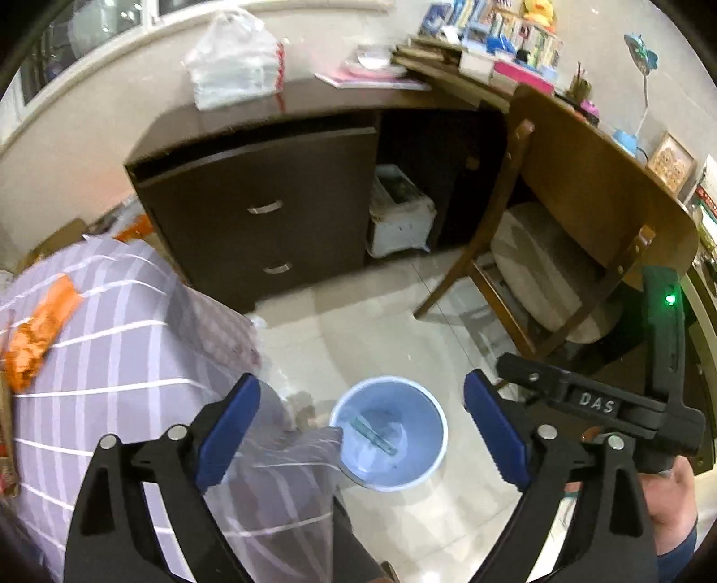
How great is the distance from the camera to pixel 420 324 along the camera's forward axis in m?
0.935

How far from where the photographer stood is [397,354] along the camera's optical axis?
0.869 m

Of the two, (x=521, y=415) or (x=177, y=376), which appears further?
(x=177, y=376)

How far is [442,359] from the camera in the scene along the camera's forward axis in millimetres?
869

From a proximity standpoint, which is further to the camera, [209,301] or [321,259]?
[321,259]

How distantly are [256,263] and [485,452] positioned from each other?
35.67 inches

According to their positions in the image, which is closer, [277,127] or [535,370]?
[535,370]

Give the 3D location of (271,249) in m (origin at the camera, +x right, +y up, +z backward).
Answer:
(-0.249, 0.141, -0.735)

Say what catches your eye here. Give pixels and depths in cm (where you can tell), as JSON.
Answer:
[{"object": "white box", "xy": [399, 215], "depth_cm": 87.0}, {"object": "dark drawer cabinet", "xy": [265, 215], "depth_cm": 63.2}, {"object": "clear greenish strip wrapper", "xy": [375, 434]}, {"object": "white plastic bag", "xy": [233, 63]}, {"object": "orange wrapper", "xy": [38, 332]}, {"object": "light blue waste bin", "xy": [417, 458], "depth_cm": 58.6}]

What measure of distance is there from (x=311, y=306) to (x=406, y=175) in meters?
0.629

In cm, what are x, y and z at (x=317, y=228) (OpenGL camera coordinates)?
(-11.9, 19.7, -74.0)

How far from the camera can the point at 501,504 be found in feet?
1.979

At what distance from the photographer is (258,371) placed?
44.1cm

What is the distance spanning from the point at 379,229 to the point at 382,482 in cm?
74.0

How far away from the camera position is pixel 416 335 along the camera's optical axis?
91.2cm

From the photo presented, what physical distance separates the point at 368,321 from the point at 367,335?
0.052 metres

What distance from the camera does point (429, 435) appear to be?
0.571 meters

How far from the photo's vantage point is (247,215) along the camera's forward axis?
1.987 feet
